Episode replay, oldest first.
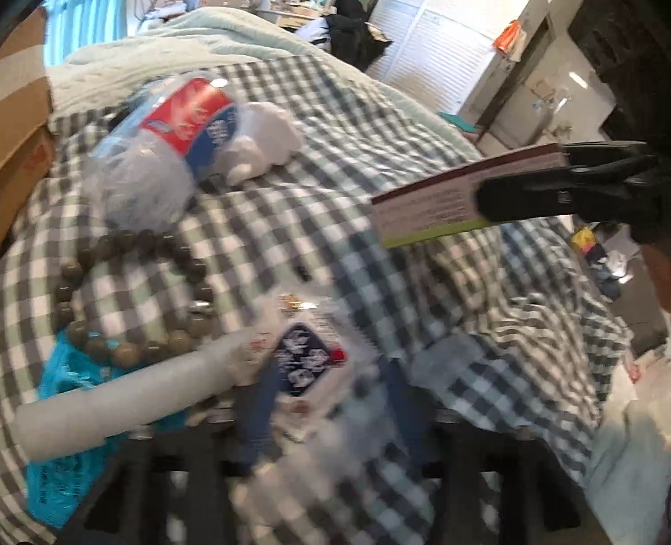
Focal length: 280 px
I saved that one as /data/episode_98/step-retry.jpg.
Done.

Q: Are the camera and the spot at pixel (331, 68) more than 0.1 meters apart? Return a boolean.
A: true
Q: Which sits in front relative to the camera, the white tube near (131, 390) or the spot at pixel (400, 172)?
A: the white tube near (131, 390)
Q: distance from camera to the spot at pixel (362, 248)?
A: 0.150 meters
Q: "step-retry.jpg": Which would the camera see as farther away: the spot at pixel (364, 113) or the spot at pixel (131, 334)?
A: the spot at pixel (364, 113)
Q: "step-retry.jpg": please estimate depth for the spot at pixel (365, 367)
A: 0.134 meters
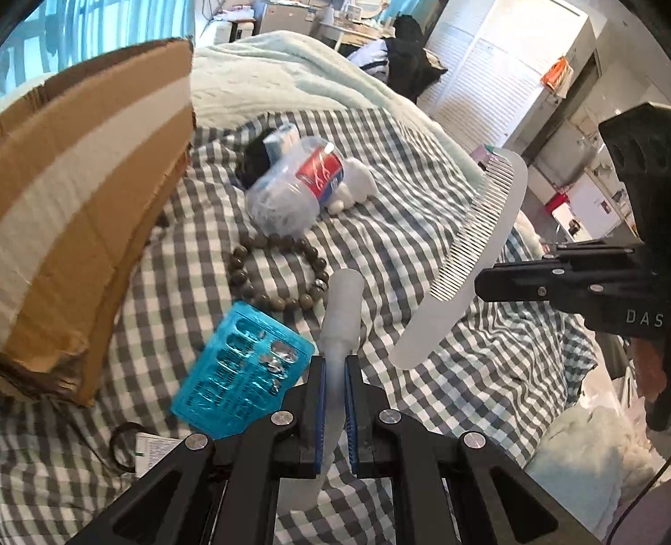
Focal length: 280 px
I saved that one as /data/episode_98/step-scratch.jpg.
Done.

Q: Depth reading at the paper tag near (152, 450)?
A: 0.120 meters
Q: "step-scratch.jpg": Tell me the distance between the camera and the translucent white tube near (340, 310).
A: 0.135 meters
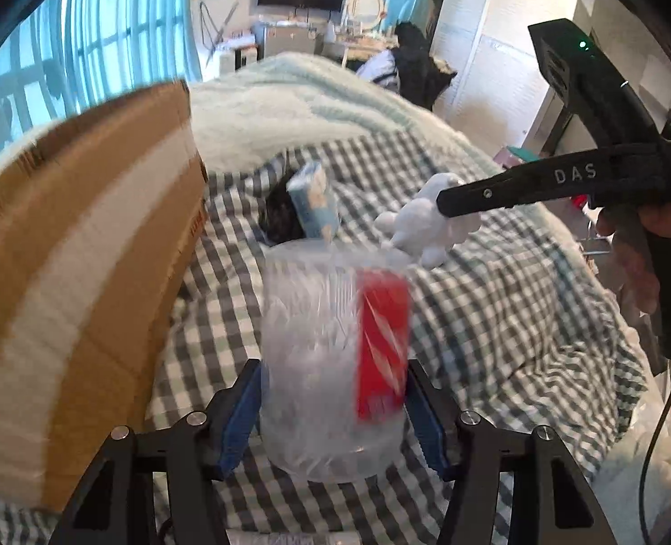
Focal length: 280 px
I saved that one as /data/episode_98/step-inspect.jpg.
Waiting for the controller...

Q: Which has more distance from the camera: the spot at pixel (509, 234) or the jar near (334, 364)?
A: the spot at pixel (509, 234)
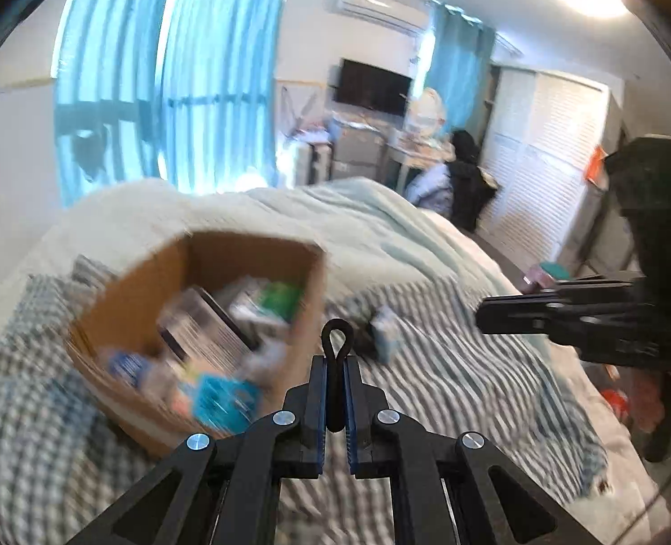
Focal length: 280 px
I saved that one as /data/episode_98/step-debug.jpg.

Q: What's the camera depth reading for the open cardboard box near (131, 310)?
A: 0.271 meters
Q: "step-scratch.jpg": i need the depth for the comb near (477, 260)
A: 0.142 meters
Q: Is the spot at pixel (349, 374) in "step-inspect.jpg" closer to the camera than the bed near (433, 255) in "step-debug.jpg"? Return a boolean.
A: true
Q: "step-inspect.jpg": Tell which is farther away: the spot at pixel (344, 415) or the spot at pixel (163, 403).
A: the spot at pixel (163, 403)
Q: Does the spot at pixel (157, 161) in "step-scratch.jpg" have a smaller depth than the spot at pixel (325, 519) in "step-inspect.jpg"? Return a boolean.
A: false
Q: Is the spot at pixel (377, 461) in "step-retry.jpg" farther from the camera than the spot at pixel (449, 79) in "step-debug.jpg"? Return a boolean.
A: false
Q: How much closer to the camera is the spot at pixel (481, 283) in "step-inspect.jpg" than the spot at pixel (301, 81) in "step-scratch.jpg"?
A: 0.220 meters
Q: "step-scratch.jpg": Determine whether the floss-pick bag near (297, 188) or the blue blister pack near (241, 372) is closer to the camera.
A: the blue blister pack
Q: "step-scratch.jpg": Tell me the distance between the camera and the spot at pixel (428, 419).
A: 0.195 meters
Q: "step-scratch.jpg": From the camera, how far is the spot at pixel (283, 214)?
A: 0.219 meters
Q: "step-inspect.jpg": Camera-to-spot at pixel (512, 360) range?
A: 0.206 meters
